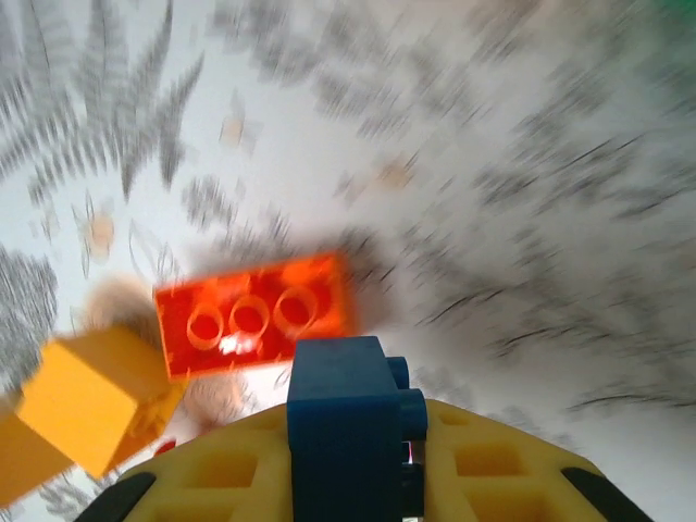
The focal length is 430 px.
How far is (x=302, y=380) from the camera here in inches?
3.15

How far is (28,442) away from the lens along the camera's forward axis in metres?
0.17

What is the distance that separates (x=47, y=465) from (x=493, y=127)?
214mm

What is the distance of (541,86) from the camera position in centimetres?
13.8

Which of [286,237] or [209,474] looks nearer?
[209,474]

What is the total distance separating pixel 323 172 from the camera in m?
0.15

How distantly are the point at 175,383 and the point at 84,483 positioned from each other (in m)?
0.07

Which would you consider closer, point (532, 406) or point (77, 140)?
point (532, 406)

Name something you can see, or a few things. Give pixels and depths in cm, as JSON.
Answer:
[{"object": "blue brick", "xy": [349, 419], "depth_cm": 7.1}, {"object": "red-orange brick", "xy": [256, 315], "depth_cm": 13.6}, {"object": "yellow-orange brick", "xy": [92, 402], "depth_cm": 13.8}]

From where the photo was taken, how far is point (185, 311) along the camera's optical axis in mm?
141

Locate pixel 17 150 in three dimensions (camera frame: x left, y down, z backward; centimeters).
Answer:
(14.2, -4.7, -17.9)

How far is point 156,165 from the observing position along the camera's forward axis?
16.6 centimetres

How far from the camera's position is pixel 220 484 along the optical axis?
0.07 metres

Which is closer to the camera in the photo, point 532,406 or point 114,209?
point 532,406

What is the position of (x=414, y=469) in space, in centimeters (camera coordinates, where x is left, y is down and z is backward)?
(-1.2, 3.8, -7.8)

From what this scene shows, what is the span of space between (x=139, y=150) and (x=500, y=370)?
15.9 cm

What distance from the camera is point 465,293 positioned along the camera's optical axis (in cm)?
14.4
